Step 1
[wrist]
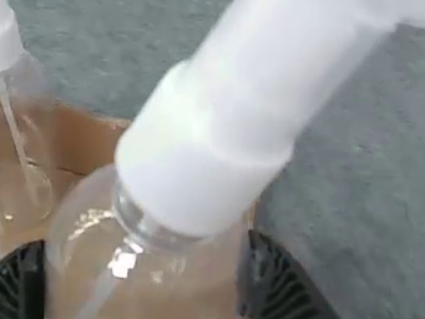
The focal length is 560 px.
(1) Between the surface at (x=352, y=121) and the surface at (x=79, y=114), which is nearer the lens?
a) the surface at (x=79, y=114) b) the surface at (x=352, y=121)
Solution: a
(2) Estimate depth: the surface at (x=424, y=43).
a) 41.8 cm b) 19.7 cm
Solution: a
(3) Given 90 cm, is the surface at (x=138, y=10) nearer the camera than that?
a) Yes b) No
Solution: a
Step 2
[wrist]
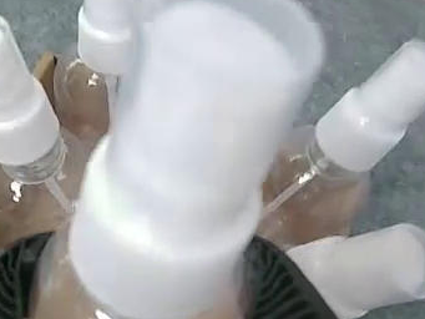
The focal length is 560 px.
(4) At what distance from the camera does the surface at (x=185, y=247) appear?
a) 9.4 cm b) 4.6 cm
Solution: a
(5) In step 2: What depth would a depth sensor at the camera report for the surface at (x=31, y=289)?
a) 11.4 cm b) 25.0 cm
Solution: a
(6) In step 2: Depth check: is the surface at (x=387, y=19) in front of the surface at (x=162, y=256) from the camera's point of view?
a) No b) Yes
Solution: a
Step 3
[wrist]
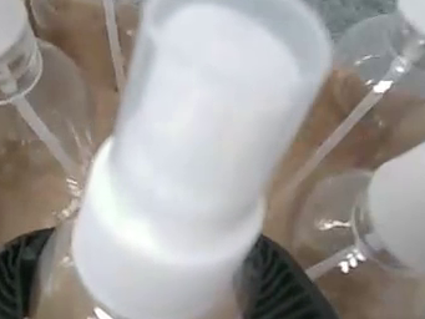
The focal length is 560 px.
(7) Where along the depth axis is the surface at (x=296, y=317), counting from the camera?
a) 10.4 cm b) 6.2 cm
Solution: a
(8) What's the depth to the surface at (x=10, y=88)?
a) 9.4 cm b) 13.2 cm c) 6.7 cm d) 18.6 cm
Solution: b
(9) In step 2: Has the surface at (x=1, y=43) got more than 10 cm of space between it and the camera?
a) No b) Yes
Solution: b
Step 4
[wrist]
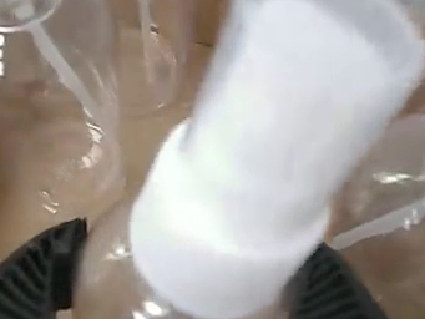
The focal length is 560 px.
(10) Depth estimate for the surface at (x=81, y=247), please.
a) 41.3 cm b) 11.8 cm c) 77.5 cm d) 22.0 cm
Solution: b
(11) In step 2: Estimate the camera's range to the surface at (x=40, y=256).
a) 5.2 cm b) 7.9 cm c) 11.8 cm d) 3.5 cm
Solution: c
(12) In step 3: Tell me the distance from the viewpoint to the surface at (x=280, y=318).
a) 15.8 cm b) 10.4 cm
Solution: b
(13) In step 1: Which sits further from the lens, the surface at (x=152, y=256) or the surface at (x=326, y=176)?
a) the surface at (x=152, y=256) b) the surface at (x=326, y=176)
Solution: b
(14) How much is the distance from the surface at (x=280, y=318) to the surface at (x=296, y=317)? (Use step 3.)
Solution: 0.3 cm
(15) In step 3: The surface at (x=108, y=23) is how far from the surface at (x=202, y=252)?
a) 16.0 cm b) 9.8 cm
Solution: b
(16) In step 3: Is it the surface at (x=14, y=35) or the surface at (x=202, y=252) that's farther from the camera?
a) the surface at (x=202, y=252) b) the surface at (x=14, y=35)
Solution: b
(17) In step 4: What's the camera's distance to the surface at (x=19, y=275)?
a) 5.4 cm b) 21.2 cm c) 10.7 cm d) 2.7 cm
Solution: c
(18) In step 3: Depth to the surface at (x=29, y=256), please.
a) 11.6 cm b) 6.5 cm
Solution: a
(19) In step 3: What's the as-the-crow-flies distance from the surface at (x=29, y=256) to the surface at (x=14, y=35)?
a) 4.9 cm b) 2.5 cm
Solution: a
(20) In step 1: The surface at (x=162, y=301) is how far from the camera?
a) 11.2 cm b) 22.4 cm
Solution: a
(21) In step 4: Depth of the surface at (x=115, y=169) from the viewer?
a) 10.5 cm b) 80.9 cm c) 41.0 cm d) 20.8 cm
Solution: d
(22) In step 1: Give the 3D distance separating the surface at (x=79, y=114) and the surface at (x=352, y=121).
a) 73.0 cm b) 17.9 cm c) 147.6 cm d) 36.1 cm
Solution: b
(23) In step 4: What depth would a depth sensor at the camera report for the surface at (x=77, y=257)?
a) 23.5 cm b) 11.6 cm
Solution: b
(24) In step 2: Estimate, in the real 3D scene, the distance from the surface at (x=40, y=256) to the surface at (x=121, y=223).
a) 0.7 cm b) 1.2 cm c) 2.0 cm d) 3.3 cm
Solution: d
